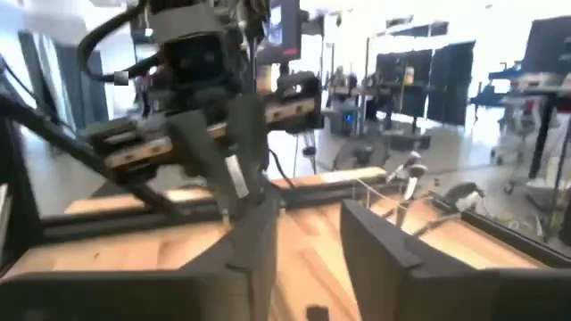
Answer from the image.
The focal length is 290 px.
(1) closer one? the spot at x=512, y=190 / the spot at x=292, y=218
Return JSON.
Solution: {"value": "spot at x=292, y=218"}
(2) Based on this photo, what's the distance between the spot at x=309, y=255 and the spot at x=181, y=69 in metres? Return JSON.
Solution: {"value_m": 0.317}
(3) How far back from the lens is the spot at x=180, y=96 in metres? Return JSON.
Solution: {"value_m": 0.223}
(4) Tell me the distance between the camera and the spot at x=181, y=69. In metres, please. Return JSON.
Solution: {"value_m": 0.219}
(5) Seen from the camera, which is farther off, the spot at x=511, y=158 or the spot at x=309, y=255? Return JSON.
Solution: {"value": "spot at x=511, y=158"}
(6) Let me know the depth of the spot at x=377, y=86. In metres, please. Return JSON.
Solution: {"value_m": 4.386}
